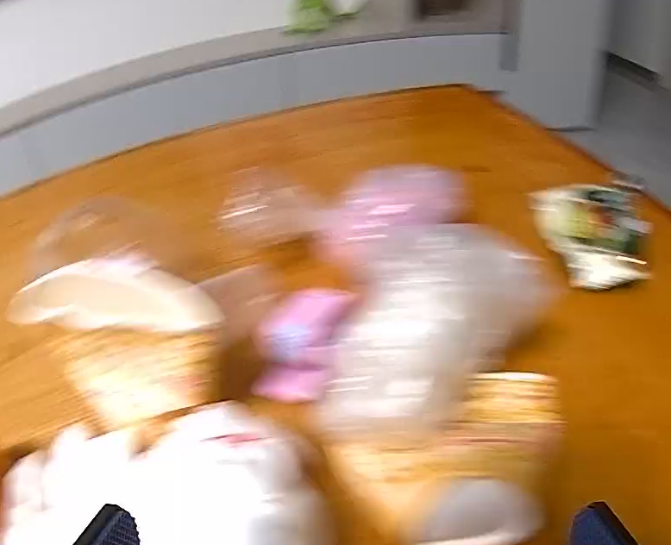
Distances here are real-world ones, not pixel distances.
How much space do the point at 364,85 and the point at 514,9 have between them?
19.60 inches

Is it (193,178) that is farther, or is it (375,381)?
(193,178)

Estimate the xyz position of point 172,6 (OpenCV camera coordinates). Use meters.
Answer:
(-0.441, -0.748, 1.286)

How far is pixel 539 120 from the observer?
1577 mm

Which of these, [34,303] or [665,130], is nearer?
[34,303]

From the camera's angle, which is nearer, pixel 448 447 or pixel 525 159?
pixel 448 447

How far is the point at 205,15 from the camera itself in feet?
4.38

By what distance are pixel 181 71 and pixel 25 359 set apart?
1037 millimetres

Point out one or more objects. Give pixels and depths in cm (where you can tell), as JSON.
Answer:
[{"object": "paper cup", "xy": [475, 463]}, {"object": "clear plastic bag", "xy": [423, 316]}, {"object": "green snack packet", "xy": [596, 234], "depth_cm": 32.6}, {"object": "pink wrapper", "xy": [303, 342], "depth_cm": 25.9}, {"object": "white crumpled bag", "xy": [199, 506]}]

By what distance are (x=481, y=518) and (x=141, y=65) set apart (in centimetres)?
136.2

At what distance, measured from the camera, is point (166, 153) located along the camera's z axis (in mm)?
541

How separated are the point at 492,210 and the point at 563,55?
1358mm

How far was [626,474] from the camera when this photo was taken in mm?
217

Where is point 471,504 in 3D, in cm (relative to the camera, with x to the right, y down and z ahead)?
(5.3, 8.8, 18.8)

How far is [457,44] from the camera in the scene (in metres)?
1.34

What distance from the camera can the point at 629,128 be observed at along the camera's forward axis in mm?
1715

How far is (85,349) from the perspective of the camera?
21.6cm

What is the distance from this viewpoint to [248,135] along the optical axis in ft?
1.82
